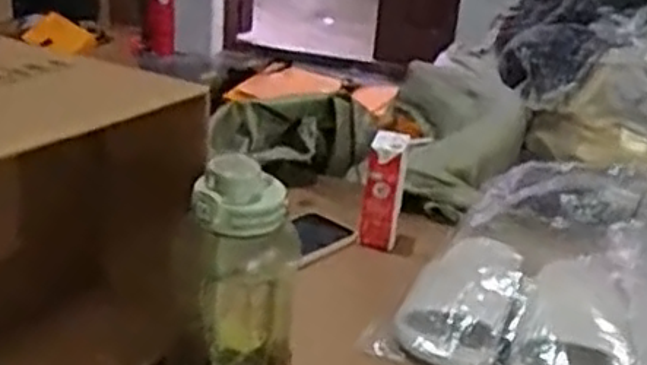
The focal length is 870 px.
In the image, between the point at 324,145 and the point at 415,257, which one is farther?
the point at 324,145

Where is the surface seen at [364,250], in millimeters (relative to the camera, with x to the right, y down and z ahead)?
(50, 82, 1055)

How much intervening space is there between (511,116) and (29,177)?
2.343 ft

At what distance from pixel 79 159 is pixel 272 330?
27.6 centimetres

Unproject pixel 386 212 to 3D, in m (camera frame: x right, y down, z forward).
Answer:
(0.076, 0.036, 1.046)

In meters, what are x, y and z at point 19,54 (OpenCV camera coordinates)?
(-0.291, -0.122, 0.836)

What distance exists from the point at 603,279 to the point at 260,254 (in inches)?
19.56

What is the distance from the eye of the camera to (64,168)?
2.841 ft

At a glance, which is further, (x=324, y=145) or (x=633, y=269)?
(x=324, y=145)

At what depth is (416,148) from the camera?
46.81 inches

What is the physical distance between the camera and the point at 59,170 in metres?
0.87

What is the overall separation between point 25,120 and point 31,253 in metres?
0.28

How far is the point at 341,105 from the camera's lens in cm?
129.3

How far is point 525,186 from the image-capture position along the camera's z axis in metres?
1.09

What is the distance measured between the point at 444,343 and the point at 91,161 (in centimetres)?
39.3

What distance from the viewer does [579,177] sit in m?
1.07

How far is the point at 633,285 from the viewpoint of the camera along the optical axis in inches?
38.62

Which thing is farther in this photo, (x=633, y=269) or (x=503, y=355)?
(x=633, y=269)

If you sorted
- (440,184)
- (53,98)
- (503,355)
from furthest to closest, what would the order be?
(440,184)
(503,355)
(53,98)

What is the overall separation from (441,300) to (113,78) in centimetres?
42.2

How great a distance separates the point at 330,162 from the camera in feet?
4.26

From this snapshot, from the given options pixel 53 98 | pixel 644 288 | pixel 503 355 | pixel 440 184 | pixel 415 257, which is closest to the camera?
pixel 53 98

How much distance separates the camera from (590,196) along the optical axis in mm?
1026
